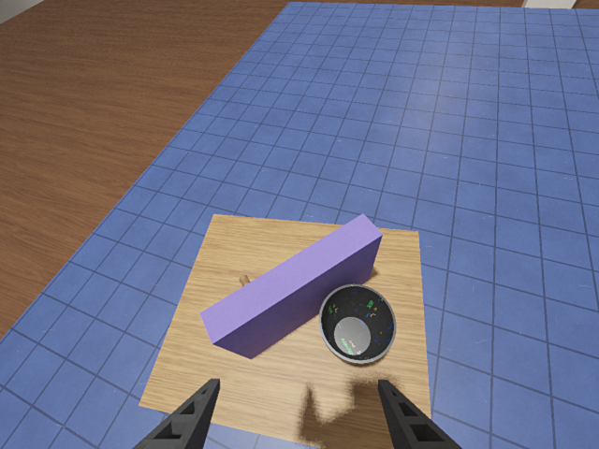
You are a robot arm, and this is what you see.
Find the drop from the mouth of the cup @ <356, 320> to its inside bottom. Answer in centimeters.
7.5

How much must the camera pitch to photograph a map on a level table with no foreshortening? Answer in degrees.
32

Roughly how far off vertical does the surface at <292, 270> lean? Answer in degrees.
90

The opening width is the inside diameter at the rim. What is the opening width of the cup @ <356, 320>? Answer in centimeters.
6.6

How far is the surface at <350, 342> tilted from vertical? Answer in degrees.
90

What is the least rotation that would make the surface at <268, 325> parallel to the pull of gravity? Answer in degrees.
0

